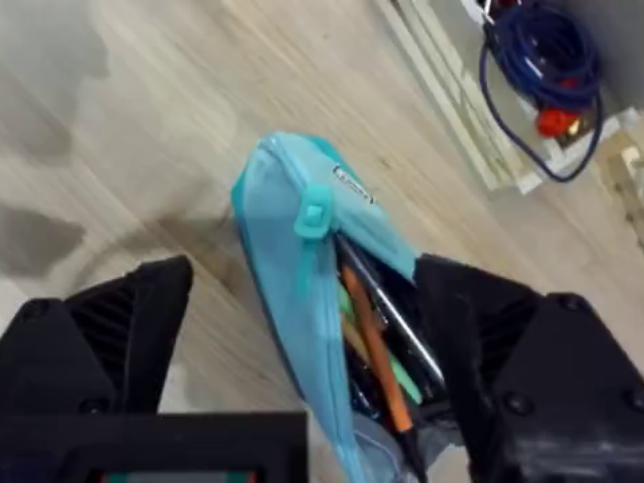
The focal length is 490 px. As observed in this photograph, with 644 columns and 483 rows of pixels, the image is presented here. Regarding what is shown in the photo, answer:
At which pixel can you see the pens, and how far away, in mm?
(372, 334), 319 mm

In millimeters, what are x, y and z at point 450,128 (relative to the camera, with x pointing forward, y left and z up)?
(375, -96, 86)

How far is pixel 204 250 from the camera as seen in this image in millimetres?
330

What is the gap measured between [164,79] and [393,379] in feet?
0.814

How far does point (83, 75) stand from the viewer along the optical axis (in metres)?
0.314

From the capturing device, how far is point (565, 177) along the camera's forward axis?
1.116ft

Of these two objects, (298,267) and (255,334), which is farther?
(255,334)

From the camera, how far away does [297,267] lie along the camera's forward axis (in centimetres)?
25.1

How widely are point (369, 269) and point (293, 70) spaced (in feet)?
0.501

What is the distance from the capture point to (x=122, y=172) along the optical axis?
1.045 ft

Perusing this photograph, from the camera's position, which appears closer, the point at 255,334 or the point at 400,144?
the point at 255,334

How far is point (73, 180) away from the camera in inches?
12.25

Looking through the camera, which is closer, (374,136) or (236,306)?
(236,306)

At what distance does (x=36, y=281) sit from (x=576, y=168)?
0.378m

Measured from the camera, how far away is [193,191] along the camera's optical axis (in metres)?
0.329

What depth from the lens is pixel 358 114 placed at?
1.175 ft

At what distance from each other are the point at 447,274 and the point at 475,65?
237 mm

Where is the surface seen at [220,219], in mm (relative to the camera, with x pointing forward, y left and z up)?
(333, 69, 15)
